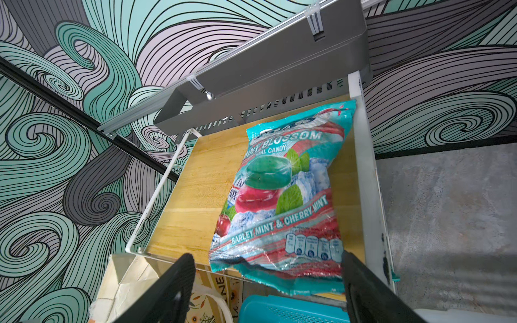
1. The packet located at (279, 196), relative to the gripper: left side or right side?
Pretty sure it's right.
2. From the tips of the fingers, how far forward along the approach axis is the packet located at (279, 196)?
55 millimetres ahead.
